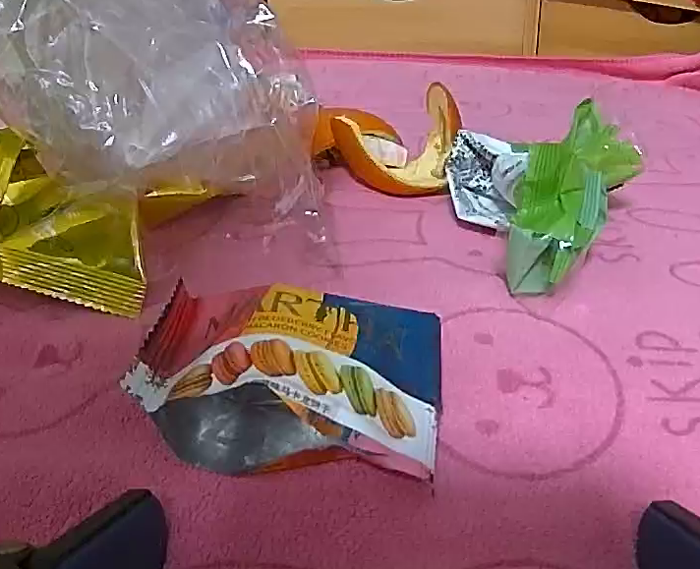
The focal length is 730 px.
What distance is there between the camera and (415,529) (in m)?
0.150

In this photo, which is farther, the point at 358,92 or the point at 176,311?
the point at 358,92

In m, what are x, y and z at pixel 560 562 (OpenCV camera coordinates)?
(0.043, 0.058, 0.140)

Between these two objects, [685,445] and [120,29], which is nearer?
[685,445]

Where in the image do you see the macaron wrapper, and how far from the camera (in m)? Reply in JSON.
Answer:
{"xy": [295, 384], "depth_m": 0.157}

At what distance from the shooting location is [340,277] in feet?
0.836

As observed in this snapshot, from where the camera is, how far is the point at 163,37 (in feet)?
0.719

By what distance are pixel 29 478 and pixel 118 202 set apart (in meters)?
0.107

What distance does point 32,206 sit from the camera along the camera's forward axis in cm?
24.2

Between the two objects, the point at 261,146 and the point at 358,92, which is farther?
the point at 358,92

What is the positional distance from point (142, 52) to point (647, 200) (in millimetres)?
233

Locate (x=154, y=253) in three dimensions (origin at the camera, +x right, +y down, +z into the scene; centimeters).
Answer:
(-7.4, -1.3, 27.2)

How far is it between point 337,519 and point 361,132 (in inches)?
8.28

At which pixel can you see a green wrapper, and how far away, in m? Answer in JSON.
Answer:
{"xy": [560, 198], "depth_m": 0.231}

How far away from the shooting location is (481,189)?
28.3cm

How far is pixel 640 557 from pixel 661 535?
0.61 inches

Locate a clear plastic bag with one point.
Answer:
(128, 60)

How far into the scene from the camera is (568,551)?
14.2 centimetres

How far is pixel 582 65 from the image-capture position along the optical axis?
1.988 feet

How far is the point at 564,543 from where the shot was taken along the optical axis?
14.5 centimetres
